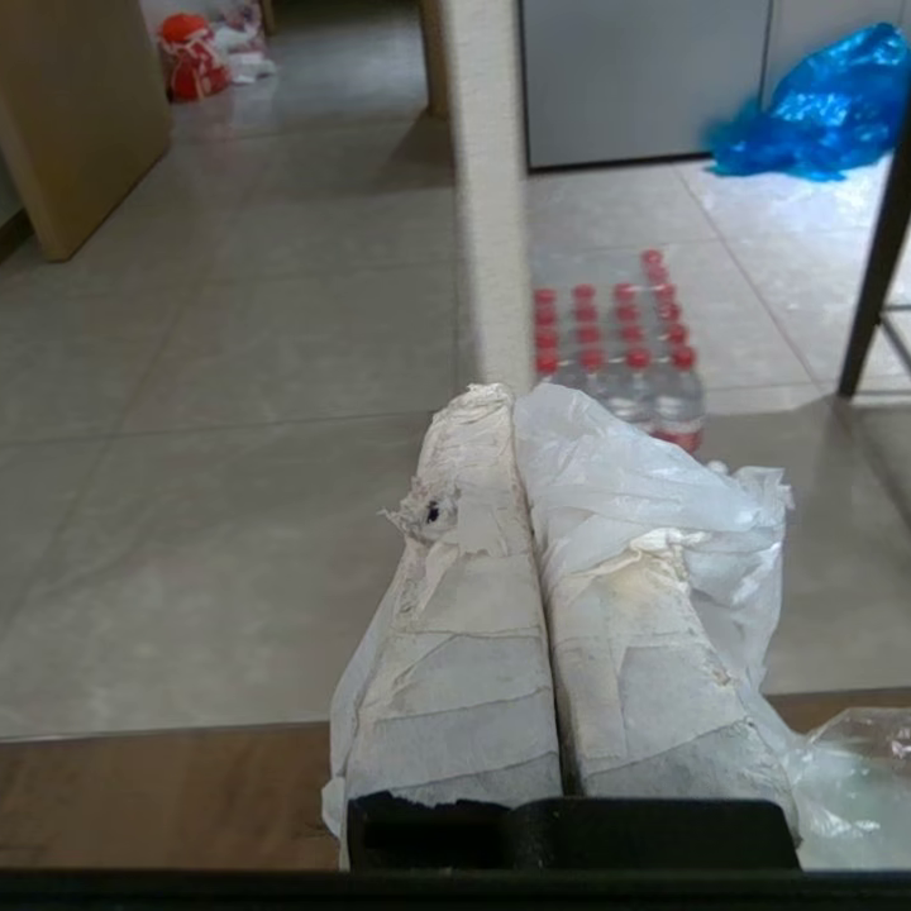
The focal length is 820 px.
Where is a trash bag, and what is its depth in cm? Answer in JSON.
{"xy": [820, 134], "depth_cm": 210.7}
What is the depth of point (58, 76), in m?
2.129
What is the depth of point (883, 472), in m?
1.192
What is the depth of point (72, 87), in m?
2.205
